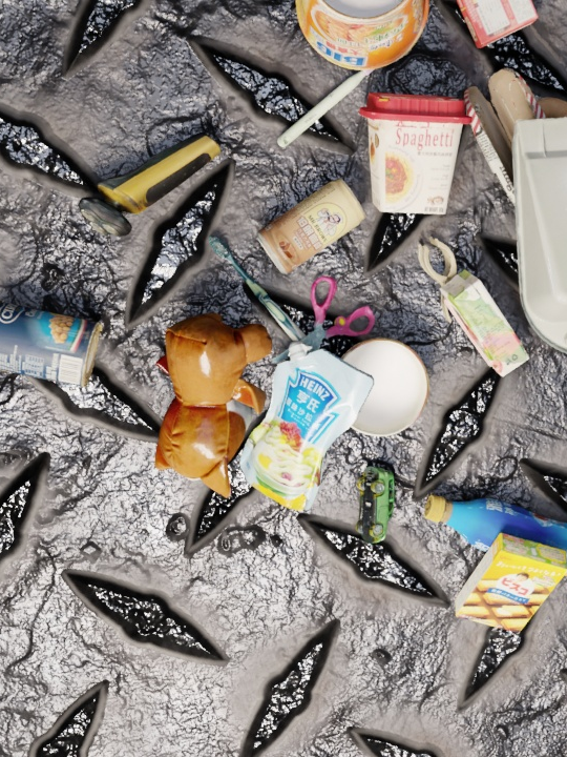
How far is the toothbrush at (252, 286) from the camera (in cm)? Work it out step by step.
Opposite edges: (211, 236), (300, 340)
Actual size across the view: about 15.8 cm
Size in the image = sqrt((300 - 211)^2 + (340 - 236)^2) = 137 px
Focal length: about 960 px
Distance = focal length * actual size / size in the image = 960 * 15.8 / 137 = 110.7 cm
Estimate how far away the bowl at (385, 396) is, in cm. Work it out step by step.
Opposite edges: (385, 338), (385, 436)
Actual size across the view: about 11.5 cm
Size in the image = 436 - 338 = 98 px
Distance = focal length * actual size / size in the image = 960 * 11.5 / 98 = 112.7 cm
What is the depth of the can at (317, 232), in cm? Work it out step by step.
Opposite edges: (267, 256), (355, 196)
Actual size across the view: about 12.1 cm
Size in the image = sqrt((355 - 267)^2 + (256 - 196)^2) = 107 px
Distance = focal length * actual size / size in the image = 960 * 12.1 / 107 = 108.6 cm
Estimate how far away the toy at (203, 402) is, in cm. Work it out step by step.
Opposite edges: (259, 324), (219, 494)
Actual size across the view: about 19.7 cm
Size in the image = sqrt((259 - 219)^2 + (494 - 324)^2) = 175 px
Distance = focal length * actual size / size in the image = 960 * 19.7 / 175 = 108.1 cm
